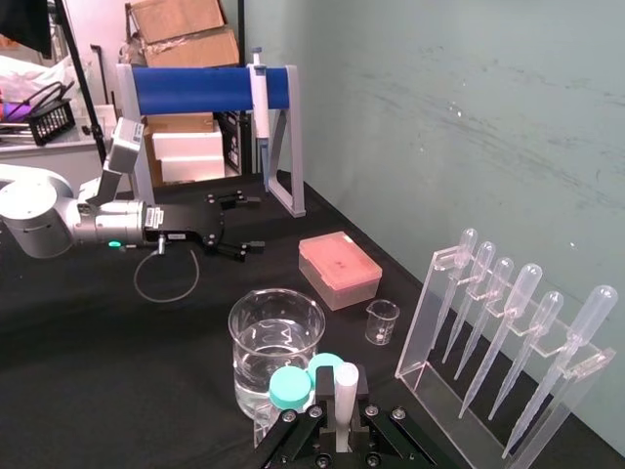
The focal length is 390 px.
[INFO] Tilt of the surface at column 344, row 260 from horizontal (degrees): 1
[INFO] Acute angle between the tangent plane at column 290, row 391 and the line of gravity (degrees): 86
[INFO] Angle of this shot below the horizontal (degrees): 33
